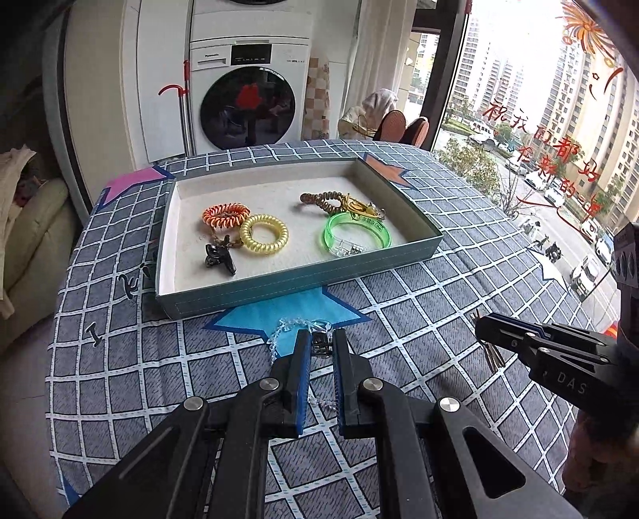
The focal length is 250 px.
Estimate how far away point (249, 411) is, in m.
0.062
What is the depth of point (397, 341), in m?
0.199
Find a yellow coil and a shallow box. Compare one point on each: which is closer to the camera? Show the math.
Yellow coil: pixel (254, 246), depth ~ 23.7 cm
Shallow box: pixel (209, 292), depth ~ 17.7 cm
Compare the depths: 17.7 < 23.7
Closer to the camera: shallow box
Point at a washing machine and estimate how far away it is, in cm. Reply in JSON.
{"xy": [247, 94], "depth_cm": 93.1}
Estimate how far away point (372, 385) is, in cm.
7.4
